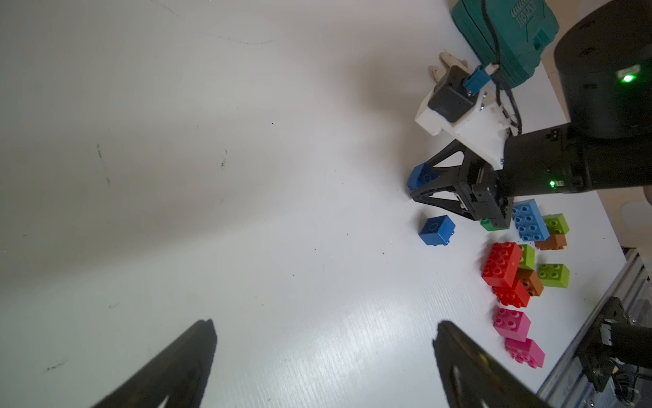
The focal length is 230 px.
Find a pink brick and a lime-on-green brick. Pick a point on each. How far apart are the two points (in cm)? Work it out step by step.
Pink brick: at (510, 323), depth ≈ 31.7 cm
Lime-on-green brick: at (553, 274), depth ≈ 37.9 cm
Gap across the image ≈ 13.2 cm
Depth gap = 37.9 - 31.7 = 6.2 cm
Straight-line distance = sqrt(gap across the image^2 + depth gap^2) = sqrt(13.2^2 + 6.2^2) = 14.6 cm
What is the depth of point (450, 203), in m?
0.30
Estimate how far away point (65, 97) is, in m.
0.19
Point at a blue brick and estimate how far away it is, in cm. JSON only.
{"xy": [526, 216], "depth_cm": 38.1}
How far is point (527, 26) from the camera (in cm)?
44.2
